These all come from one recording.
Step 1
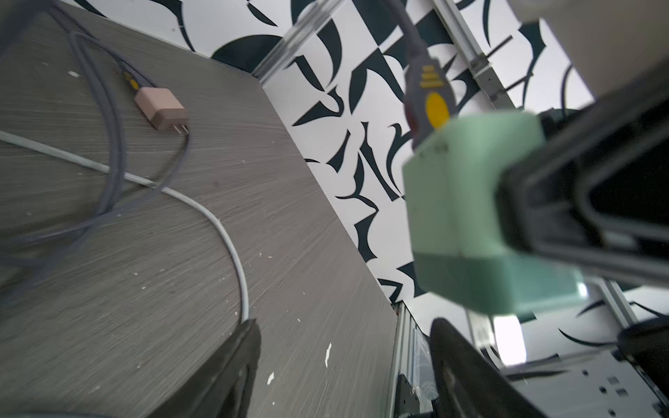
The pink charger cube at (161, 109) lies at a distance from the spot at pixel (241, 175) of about 5.5 inches.
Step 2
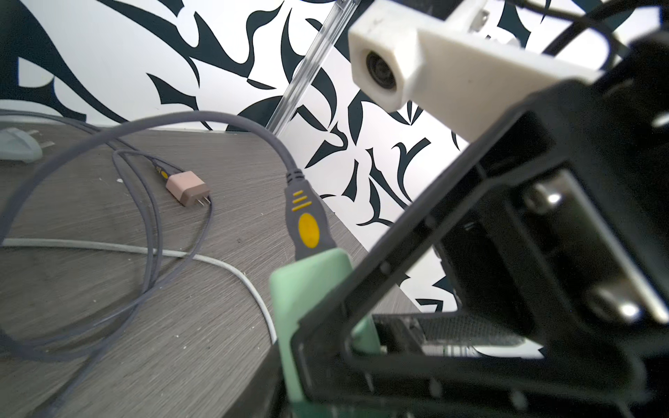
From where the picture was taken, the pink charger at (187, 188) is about 14.2 inches away.
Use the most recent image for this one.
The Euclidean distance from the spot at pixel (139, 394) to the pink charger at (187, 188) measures 9.5 inches.
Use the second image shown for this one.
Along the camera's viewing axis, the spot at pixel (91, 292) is 9.1 inches out.
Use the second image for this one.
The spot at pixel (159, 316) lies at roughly 10.0 inches from the camera.
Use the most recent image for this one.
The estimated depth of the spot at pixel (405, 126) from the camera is 23.7 inches.
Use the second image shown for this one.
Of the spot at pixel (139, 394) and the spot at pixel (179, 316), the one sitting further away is the spot at pixel (179, 316).
